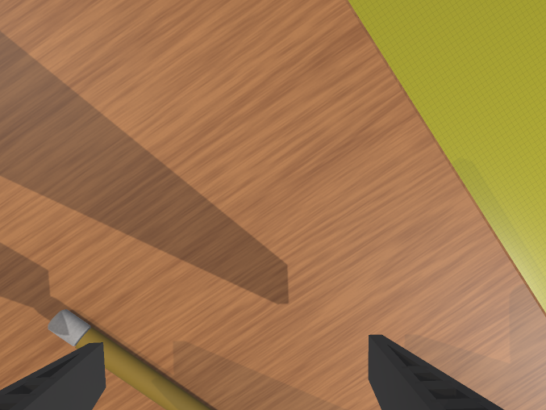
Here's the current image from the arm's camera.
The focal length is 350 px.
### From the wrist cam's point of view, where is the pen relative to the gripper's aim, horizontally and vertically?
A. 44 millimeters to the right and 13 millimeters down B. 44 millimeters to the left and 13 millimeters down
B.

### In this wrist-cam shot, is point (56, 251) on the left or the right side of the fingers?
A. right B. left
B.

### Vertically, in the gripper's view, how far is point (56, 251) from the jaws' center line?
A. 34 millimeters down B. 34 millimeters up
B.

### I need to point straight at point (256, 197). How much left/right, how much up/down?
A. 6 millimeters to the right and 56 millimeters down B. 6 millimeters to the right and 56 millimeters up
B.

